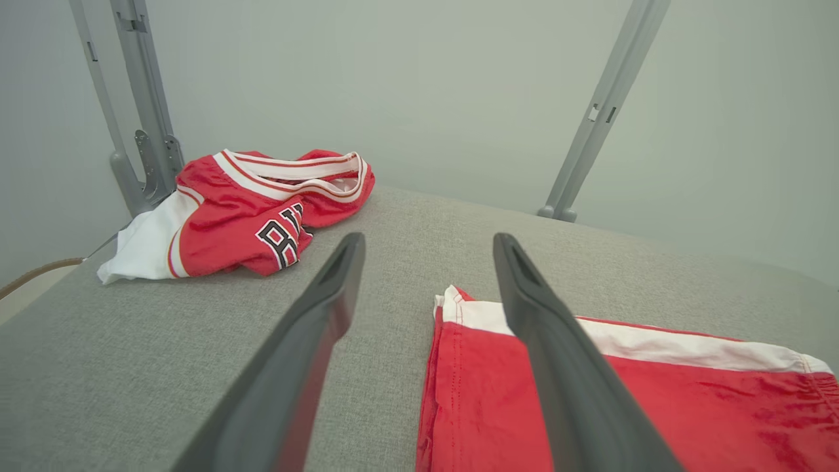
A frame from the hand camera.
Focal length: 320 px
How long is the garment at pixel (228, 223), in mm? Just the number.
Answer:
226
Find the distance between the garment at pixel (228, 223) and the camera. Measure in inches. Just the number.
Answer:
11.2
